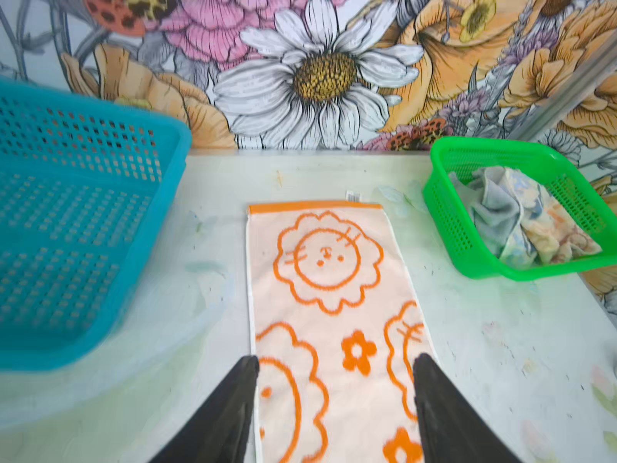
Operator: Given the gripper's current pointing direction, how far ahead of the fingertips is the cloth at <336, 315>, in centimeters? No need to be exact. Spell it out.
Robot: Twenty-one centimetres.
